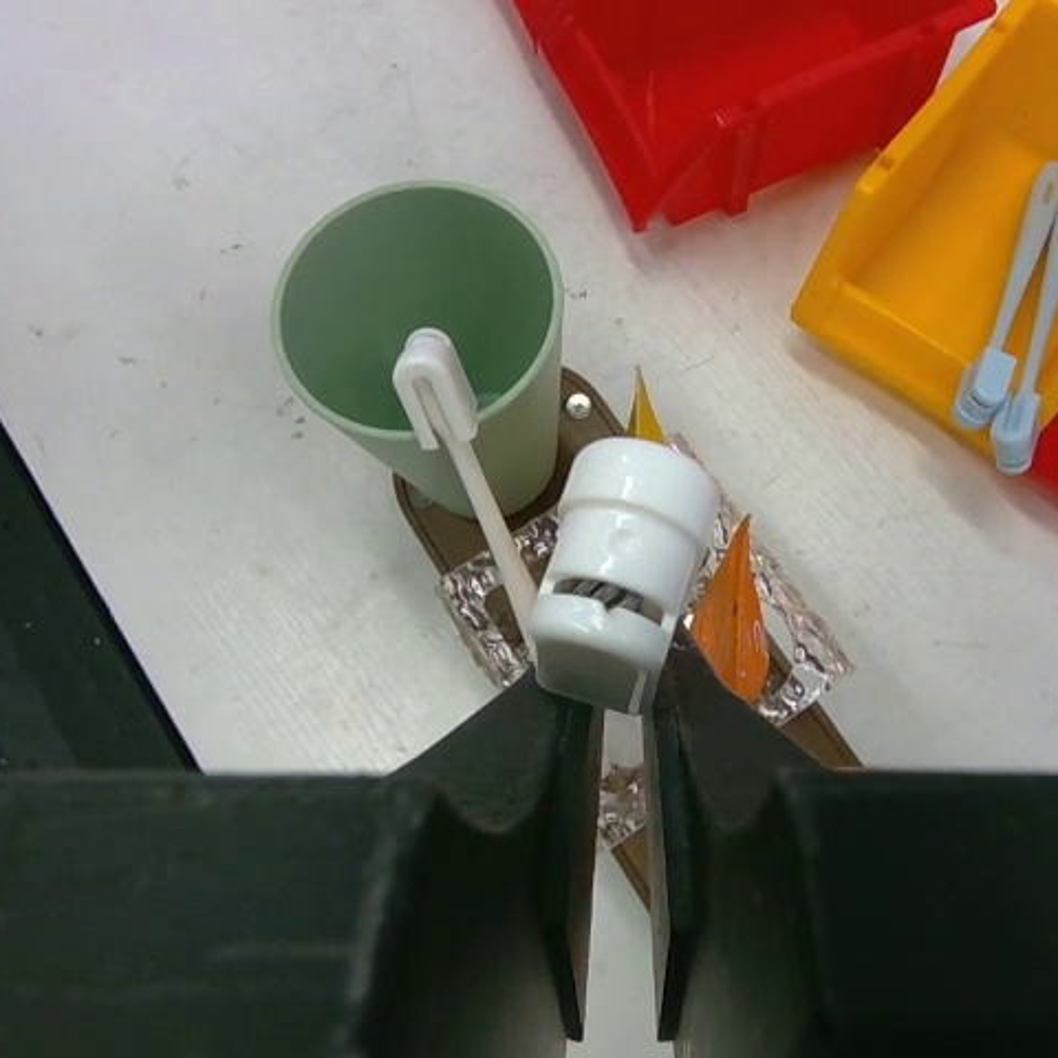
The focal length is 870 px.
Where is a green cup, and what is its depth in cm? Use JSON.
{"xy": [406, 258], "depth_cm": 29.3}
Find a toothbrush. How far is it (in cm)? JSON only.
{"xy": [984, 386], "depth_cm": 34.0}
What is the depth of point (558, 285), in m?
0.258
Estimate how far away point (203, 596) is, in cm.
39.6
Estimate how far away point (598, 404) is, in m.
0.389
